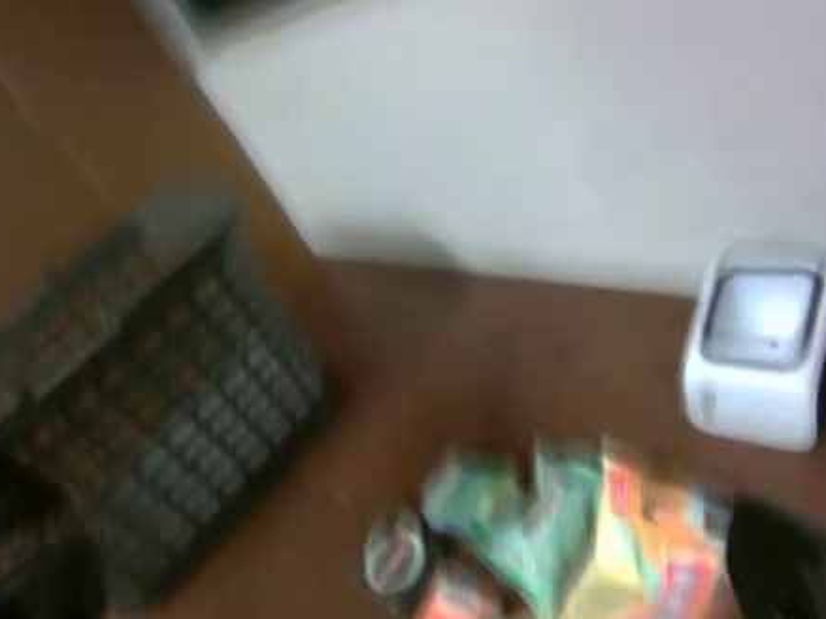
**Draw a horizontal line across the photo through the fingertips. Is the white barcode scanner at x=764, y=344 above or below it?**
In the photo, the white barcode scanner at x=764, y=344 is above the fingertips.

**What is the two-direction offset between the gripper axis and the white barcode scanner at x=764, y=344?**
Shift 0.267 meters right and 0.118 meters down.

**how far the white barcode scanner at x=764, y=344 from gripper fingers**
The white barcode scanner at x=764, y=344 is 0.442 meters away.

